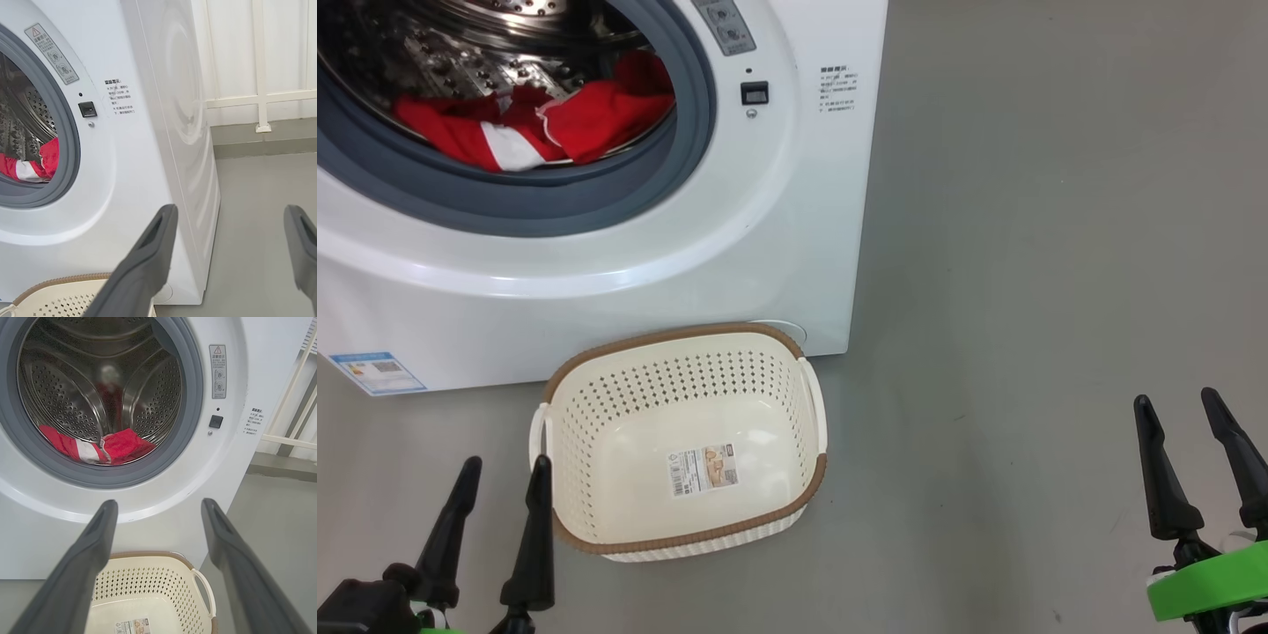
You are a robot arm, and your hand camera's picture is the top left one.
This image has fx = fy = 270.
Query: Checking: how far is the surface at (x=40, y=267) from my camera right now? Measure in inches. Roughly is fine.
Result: It's 25 in away.
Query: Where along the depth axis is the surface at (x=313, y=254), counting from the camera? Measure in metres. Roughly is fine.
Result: The camera is 0.07 m from the surface at (x=313, y=254).
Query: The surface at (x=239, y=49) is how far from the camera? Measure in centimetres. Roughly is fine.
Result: Around 128 cm.
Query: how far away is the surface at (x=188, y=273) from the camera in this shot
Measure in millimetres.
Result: Somewhere near 536 mm.
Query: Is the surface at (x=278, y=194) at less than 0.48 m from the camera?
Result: No
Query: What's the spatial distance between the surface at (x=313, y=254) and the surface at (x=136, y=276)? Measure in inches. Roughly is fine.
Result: Around 2 in.
